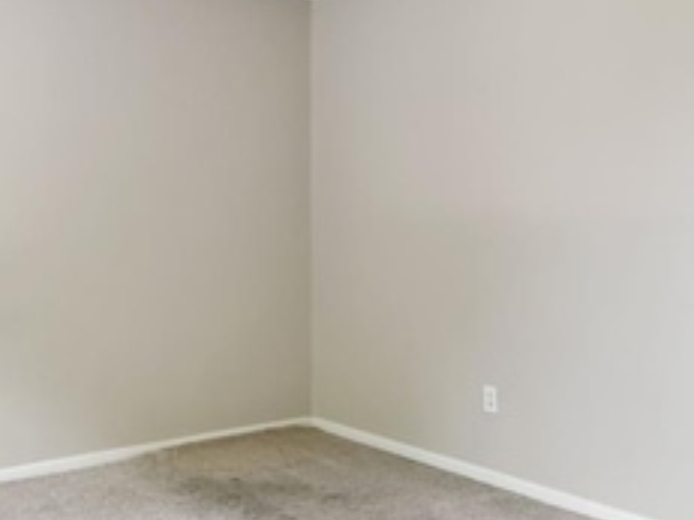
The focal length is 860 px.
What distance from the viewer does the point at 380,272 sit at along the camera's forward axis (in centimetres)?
453

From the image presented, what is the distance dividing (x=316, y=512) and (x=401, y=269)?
137 centimetres

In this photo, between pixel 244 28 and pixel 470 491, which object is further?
pixel 244 28

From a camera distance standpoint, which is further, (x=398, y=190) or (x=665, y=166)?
(x=398, y=190)

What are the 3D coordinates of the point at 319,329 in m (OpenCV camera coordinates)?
(-0.18, 0.38, 4.90)

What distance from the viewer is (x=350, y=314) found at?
4712mm

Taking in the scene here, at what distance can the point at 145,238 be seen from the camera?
4.23 m

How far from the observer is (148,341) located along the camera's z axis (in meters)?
4.27

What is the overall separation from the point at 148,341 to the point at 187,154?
0.98 m

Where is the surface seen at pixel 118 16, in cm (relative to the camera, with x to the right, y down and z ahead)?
(-114, -120, 407)

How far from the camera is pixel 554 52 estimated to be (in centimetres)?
366

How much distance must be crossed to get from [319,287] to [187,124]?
120 cm

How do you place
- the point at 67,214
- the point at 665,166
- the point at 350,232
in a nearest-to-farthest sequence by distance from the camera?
the point at 665,166 < the point at 67,214 < the point at 350,232

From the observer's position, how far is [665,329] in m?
3.36

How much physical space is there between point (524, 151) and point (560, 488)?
4.67 feet

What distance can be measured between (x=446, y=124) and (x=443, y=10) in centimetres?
54

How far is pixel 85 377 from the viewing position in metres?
4.02

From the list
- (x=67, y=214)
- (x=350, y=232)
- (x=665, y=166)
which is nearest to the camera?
(x=665, y=166)

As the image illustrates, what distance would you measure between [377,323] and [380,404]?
42 cm

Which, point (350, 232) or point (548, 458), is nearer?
point (548, 458)

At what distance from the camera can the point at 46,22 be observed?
150 inches

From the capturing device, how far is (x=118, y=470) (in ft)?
13.1

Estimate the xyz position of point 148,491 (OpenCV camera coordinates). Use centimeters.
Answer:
(-88, 101, 372)
